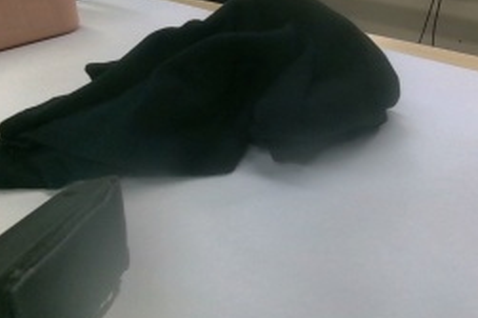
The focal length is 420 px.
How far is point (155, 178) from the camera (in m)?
0.250
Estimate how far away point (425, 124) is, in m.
0.306
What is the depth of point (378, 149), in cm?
27.8
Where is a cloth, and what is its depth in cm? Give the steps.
Position in the image: (200, 92)
Opposite edges: (4, 120), (388, 59)
Apparent size = √((388 - 4)² + (120 - 59)²) = 389 px
True size ≈ 24.3 cm
Distance from the camera = focal length · true size / apparent size = 420 · 24.3 / 389 = 26.2 cm
